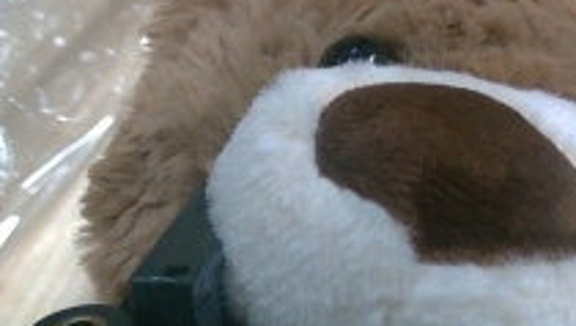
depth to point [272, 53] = 11cm
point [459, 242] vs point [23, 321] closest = point [459, 242]
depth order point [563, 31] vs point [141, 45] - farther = point [141, 45]
